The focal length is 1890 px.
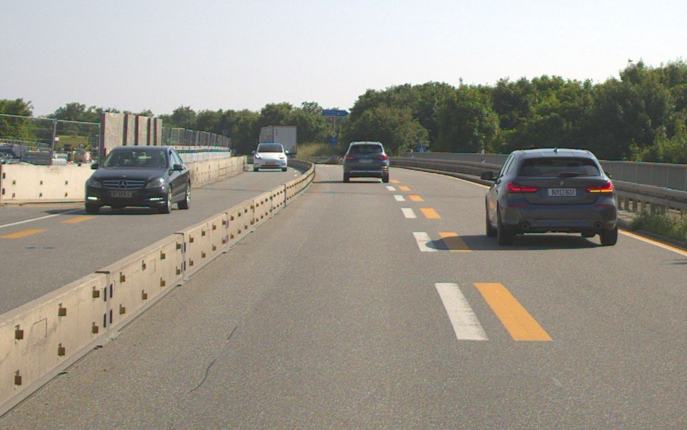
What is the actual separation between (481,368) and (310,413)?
2447mm

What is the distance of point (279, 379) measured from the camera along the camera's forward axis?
1252 centimetres

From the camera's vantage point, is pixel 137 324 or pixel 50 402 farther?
pixel 137 324

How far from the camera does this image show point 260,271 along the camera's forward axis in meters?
22.5

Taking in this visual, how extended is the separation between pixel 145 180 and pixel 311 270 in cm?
1819

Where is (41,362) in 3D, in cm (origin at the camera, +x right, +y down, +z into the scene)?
(-177, 86, 1121)

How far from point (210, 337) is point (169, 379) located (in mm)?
2740

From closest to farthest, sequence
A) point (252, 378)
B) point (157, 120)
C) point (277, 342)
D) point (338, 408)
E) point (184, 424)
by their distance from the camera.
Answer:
point (184, 424) < point (338, 408) < point (252, 378) < point (277, 342) < point (157, 120)

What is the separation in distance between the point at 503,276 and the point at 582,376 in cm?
906

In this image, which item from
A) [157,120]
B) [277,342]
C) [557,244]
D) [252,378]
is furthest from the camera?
[157,120]

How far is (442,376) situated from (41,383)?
288cm

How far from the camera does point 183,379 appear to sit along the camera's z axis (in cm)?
1246

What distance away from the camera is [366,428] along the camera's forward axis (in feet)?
34.1

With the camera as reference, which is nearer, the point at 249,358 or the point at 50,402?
the point at 50,402

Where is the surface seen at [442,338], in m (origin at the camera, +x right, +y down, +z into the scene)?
(0.79, 0.97, 15.00)

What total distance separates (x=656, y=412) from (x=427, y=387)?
1.68 meters

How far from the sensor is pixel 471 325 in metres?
16.2

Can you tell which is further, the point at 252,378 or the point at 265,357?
the point at 265,357

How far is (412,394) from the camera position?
1162 cm

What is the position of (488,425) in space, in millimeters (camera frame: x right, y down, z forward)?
(801, 1160, 10495)

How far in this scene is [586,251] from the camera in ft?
87.1

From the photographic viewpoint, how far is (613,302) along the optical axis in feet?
60.3

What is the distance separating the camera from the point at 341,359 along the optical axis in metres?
13.6
